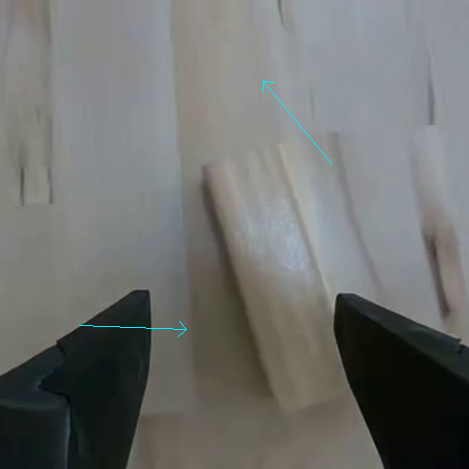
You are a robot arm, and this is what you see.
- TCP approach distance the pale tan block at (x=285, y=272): 1.1 inches
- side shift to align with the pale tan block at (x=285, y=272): 0.6 inches right
